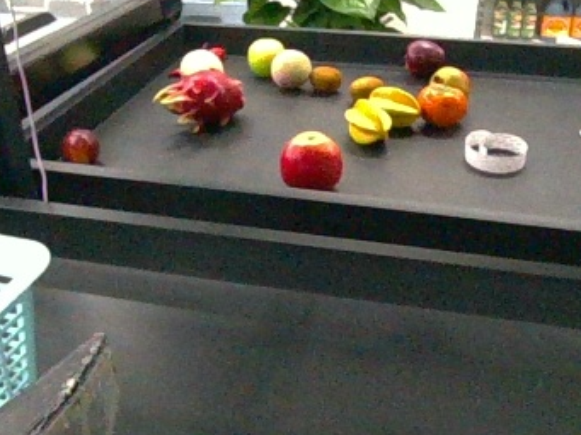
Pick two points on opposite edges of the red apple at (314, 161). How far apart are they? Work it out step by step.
True size ≈ 9.4 cm
Edge pixels: (280, 161), (343, 161)
Apparent size = 343 - 280 = 63 px
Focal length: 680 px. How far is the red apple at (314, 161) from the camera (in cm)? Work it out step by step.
Depth = focal length * true size / apparent size = 680 * 9.4 / 63 = 101.5 cm
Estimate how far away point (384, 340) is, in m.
0.747
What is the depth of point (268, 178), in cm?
106.0
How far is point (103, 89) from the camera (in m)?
1.232
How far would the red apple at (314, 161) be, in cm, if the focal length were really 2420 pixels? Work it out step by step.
Depth = focal length * true size / apparent size = 2420 * 9.4 / 63 = 361.1 cm
